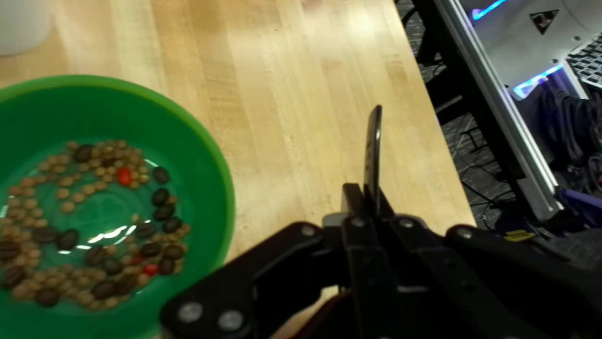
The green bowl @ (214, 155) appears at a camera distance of 0.18 metres.
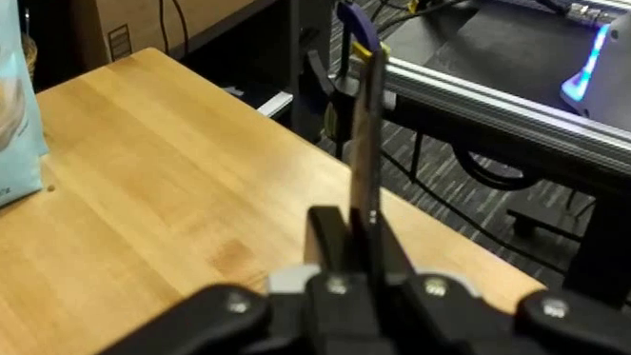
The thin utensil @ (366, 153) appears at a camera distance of 0.16 metres.
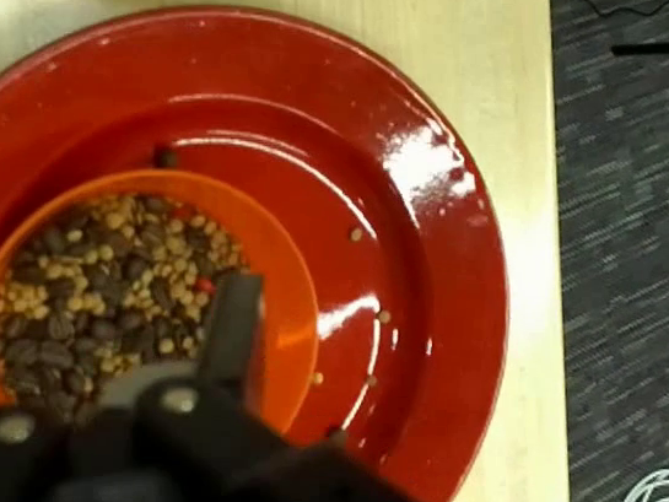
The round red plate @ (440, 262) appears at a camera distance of 0.38 metres.
